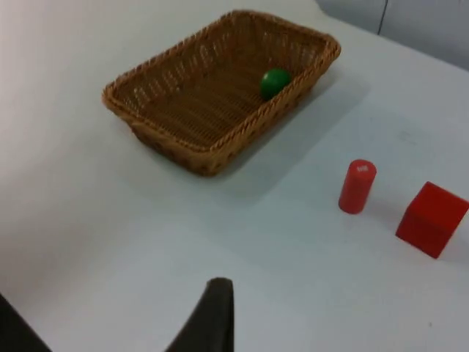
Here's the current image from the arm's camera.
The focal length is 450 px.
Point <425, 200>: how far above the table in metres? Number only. 0.052
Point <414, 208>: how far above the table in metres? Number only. 0.052
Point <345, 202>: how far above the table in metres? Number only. 0.015
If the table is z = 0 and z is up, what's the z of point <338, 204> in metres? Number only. 0.000
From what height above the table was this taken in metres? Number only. 0.403
